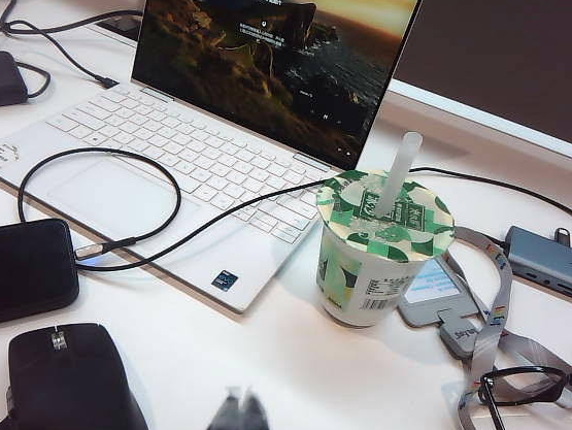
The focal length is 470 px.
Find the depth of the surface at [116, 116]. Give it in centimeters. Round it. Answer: Approximately 51 centimeters.
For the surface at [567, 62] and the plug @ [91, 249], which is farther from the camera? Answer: The surface at [567, 62].
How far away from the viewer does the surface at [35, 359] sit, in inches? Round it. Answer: Approximately 10 inches.
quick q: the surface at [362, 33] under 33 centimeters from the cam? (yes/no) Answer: No.
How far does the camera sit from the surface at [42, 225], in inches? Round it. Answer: Approximately 14 inches.
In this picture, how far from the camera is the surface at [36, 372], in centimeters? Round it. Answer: Approximately 25 centimeters.
